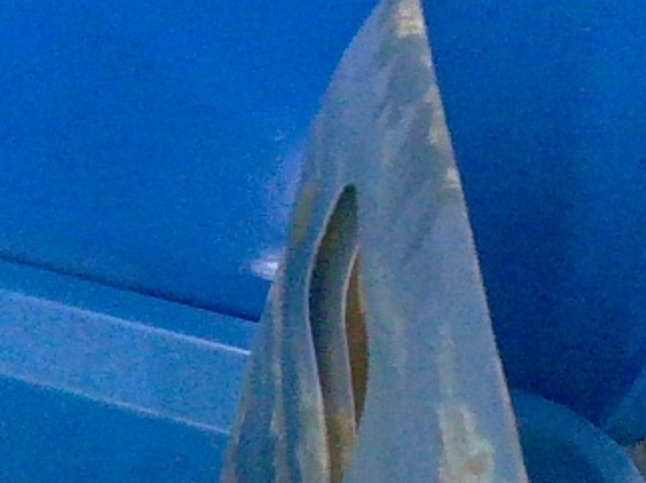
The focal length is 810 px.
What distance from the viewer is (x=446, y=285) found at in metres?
0.075

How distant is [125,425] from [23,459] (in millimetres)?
32

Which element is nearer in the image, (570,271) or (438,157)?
(438,157)

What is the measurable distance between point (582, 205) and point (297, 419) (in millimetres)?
134

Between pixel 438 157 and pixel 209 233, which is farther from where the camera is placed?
pixel 209 233

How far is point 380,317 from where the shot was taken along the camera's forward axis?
0.274 ft

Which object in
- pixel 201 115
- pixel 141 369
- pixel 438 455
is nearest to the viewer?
pixel 438 455

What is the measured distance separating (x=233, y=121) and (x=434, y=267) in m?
0.143

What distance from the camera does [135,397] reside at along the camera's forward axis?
24.7 centimetres

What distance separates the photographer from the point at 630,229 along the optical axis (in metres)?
0.212

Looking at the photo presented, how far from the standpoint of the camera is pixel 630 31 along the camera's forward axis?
0.182 meters

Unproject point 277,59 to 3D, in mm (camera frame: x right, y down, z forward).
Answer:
(-11, -43, 200)

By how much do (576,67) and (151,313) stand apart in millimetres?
137

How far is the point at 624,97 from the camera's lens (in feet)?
0.626

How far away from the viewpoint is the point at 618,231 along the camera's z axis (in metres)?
0.212

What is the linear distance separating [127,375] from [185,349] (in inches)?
0.85

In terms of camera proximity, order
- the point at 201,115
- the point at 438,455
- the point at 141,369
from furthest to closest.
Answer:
the point at 141,369 → the point at 201,115 → the point at 438,455

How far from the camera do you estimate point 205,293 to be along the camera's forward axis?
0.812ft

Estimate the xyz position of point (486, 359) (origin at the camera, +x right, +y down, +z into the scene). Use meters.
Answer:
(0.014, 0.010, 0.071)

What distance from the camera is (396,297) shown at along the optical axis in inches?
3.20

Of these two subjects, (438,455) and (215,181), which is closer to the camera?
(438,455)

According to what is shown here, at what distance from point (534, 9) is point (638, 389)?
12.3 cm

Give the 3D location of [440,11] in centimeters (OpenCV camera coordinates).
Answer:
(2.6, -5.0, 18.6)
